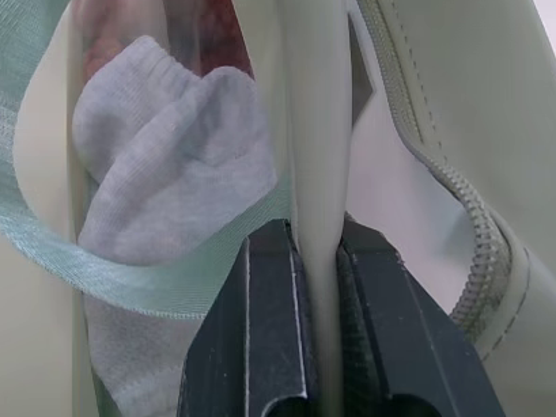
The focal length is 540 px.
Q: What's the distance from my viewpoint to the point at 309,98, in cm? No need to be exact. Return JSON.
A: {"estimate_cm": 8}
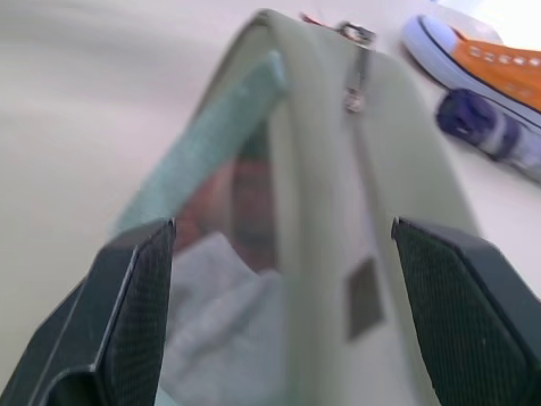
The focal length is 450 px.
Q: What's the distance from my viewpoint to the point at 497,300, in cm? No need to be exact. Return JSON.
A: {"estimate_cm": 7}
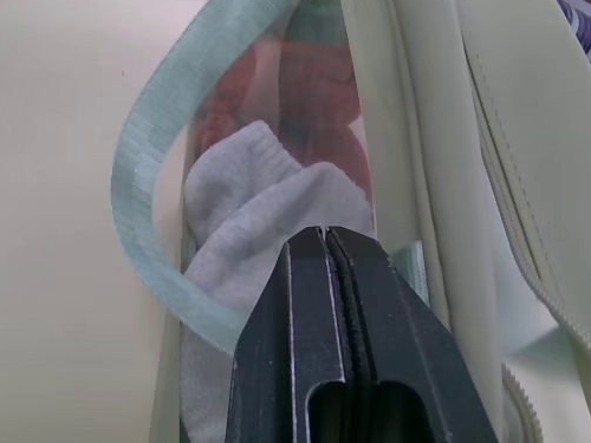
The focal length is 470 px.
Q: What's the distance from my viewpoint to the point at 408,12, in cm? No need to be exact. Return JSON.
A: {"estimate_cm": 11}
